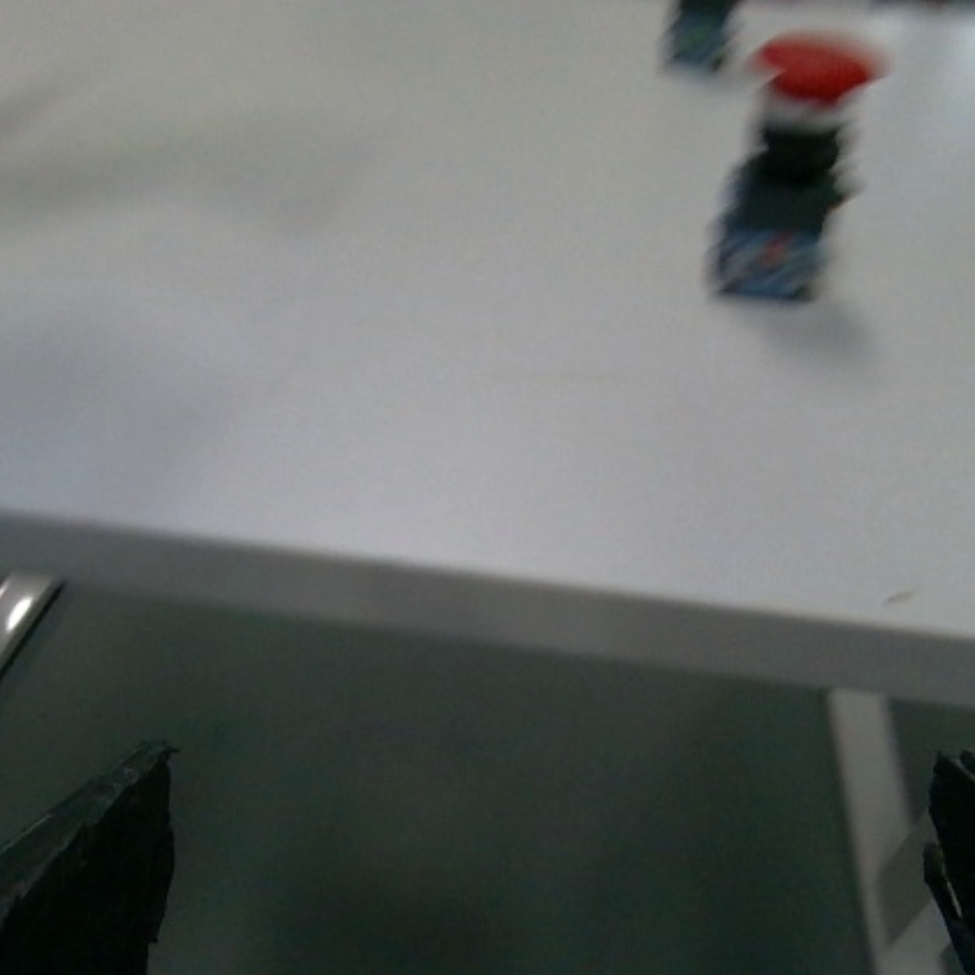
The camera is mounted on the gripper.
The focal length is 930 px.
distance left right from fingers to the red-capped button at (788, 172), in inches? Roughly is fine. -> 4 inches right
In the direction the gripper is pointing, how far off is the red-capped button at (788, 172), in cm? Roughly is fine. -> Around 25 centimeters
